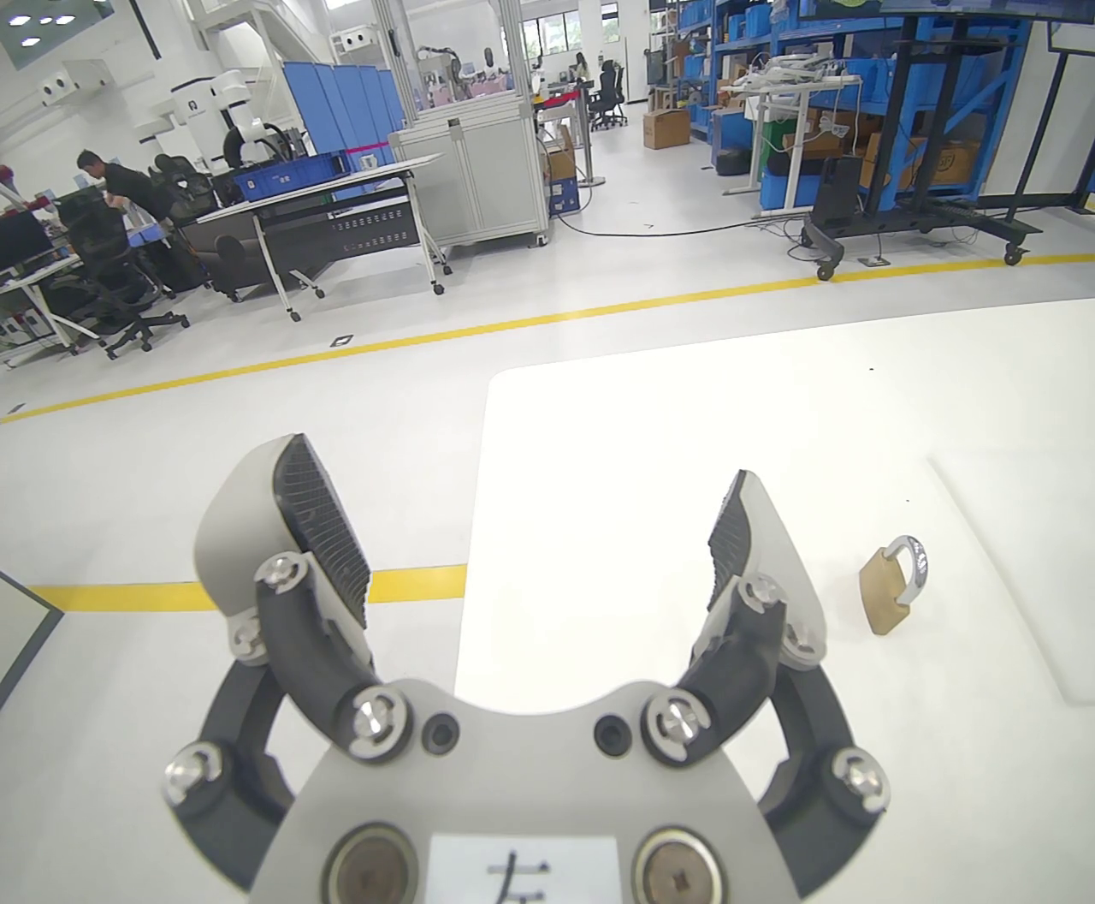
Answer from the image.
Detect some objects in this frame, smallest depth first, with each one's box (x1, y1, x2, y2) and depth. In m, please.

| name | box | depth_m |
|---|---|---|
| brass padlock | [860, 535, 928, 635] | 0.234 |
| white folding table | [455, 300, 1095, 904] | 0.366 |
| black rolling stand | [802, 16, 1041, 281] | 1.985 |
| blue plastic bin | [234, 151, 352, 200] | 2.286 |
| white folding table | [196, 154, 451, 321] | 2.536 |
| blue plastic bin | [760, 167, 821, 210] | 2.716 |
| black office chair | [57, 191, 190, 360] | 2.915 |
| blue plastic bin | [744, 3, 772, 38] | 3.270 |
| cardboard box | [544, 124, 577, 182] | 3.375 |
| blue plastic bin | [548, 177, 580, 216] | 3.538 |
| blue plastic bin | [727, 14, 745, 41] | 3.871 |
| cardboard box | [643, 109, 691, 150] | 5.139 |
| black office chair | [589, 61, 627, 129] | 6.419 |

